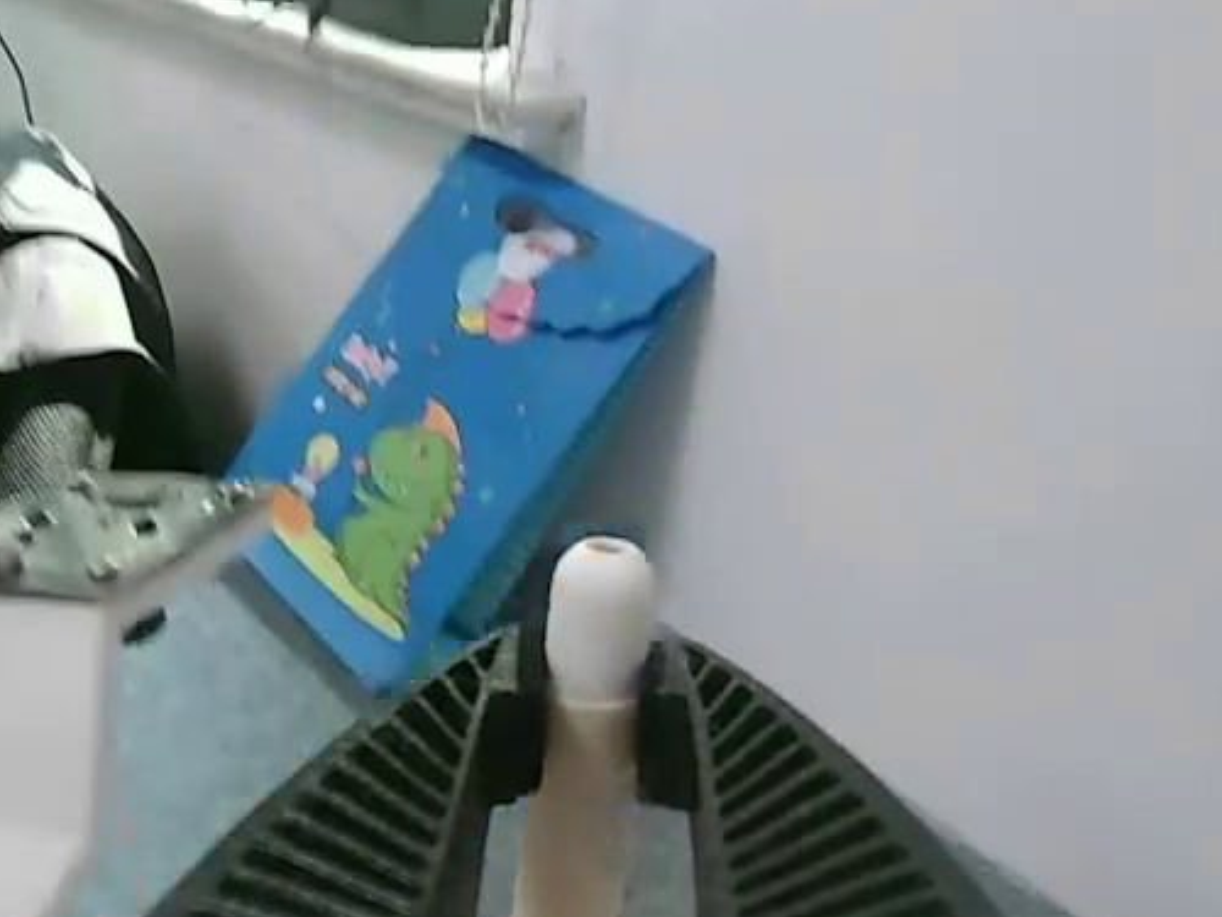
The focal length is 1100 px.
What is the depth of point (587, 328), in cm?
57.2
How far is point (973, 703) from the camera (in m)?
0.489
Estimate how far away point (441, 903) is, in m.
0.087
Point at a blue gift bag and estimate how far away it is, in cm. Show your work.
Location: (446, 414)
Edges: (310, 625), (583, 188)
Size in the image = √((583 − 310)² + (625 − 188)²) = 515 px
Physical size ≈ 27.8 cm
Depth = focal length × physical size / size in the image = 1100 × 27.8 / 515 = 59.4 cm
